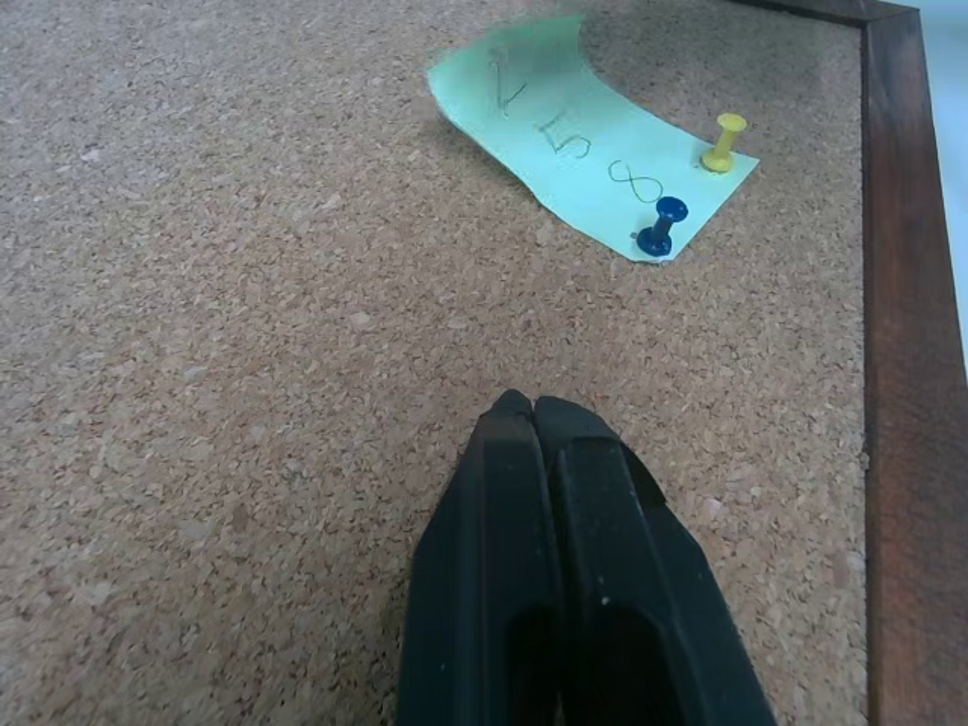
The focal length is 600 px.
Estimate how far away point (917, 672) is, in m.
0.085
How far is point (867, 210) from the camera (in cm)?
14.5
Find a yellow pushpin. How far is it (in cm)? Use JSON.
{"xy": [717, 159], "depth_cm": 14.9}
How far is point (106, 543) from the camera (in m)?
0.090
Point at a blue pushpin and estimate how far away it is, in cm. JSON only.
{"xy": [654, 241], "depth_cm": 13.3}
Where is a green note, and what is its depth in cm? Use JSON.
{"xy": [522, 91], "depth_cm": 15.6}
